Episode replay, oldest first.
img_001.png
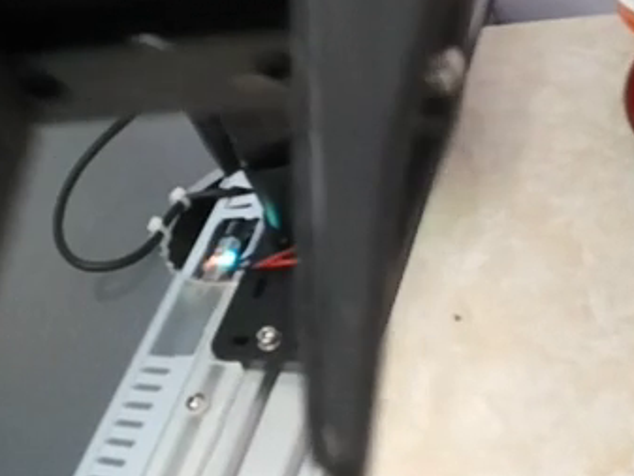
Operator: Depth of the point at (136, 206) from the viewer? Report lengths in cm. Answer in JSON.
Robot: {"estimate_cm": 59.2}
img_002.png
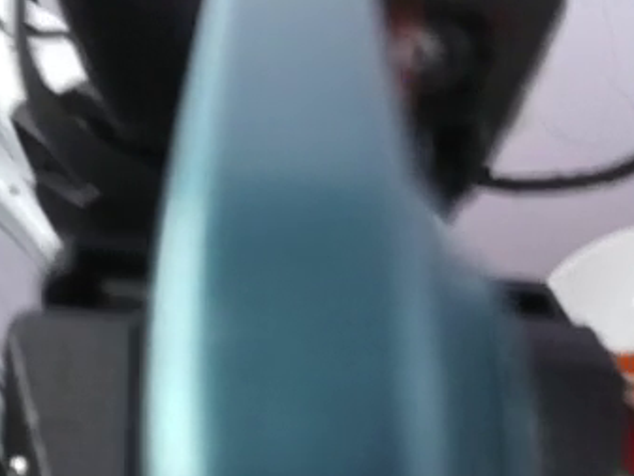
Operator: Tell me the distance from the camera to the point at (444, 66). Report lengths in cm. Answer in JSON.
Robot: {"estimate_cm": 13.1}
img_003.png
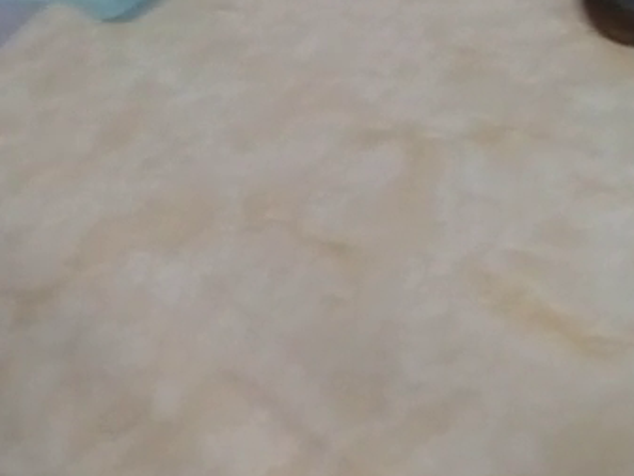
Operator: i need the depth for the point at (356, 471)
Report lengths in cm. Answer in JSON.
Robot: {"estimate_cm": 29.4}
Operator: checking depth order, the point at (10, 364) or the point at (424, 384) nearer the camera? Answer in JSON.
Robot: {"estimate": "point at (424, 384)"}
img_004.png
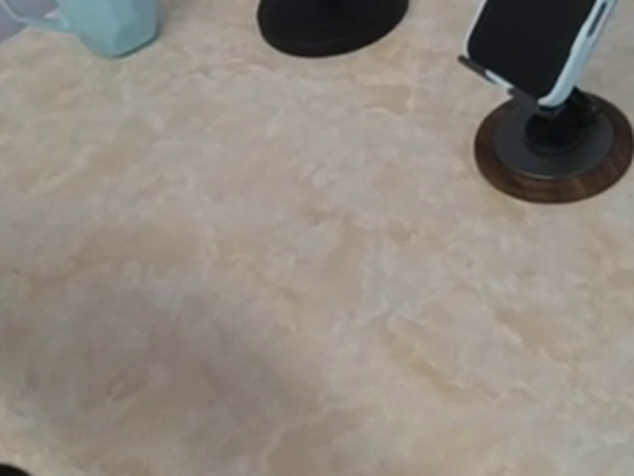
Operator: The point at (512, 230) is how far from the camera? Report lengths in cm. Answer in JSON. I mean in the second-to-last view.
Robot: {"estimate_cm": 32.8}
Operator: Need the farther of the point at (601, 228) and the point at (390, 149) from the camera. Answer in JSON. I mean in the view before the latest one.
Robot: {"estimate": "point at (390, 149)"}
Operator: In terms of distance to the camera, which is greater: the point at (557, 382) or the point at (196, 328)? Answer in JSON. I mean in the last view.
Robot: {"estimate": "point at (196, 328)"}
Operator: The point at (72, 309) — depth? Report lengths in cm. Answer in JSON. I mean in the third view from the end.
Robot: {"estimate_cm": 15.8}
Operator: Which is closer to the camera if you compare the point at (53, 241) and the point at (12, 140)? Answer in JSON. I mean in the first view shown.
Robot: {"estimate": "point at (12, 140)"}
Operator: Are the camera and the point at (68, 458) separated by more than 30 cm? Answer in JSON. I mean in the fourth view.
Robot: {"estimate": true}
